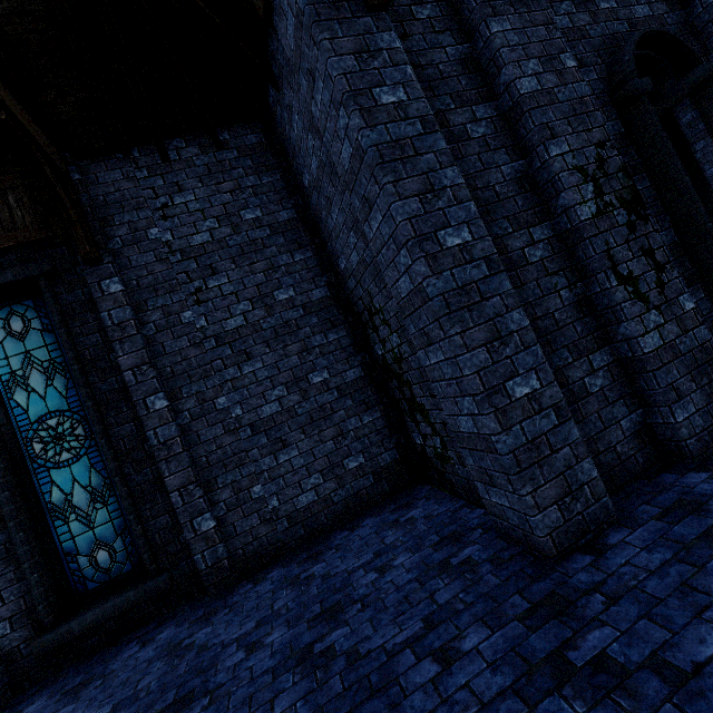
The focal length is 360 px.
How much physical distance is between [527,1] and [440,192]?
2771 mm

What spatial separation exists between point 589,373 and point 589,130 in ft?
8.70

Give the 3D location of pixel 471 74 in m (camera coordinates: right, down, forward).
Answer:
(1.30, -3.18, 4.02)

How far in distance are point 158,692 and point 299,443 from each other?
3162mm

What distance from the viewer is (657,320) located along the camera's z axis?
12.1ft

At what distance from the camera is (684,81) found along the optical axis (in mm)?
4684

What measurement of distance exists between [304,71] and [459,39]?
1.83 metres

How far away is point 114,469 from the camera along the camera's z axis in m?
5.27

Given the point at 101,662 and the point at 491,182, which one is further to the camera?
the point at 101,662

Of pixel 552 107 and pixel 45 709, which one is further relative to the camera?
pixel 45 709

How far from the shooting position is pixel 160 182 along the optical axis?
6008 millimetres

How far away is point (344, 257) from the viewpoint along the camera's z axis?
566 cm

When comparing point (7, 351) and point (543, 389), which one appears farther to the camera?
point (7, 351)

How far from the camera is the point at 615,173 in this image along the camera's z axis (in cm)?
388

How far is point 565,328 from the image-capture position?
376 centimetres

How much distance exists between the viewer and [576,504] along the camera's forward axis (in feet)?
10.3

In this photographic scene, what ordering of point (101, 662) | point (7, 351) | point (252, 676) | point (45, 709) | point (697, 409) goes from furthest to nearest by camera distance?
point (7, 351)
point (101, 662)
point (45, 709)
point (697, 409)
point (252, 676)

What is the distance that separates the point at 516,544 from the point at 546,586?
65 centimetres

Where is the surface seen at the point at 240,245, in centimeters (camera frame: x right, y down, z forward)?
(-201, -191, 614)

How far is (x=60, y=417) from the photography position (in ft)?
18.1

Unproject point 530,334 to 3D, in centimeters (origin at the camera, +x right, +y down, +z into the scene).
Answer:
(161, -20, 330)

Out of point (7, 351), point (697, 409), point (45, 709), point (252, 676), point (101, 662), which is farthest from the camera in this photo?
point (7, 351)

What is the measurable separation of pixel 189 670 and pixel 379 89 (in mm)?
6050
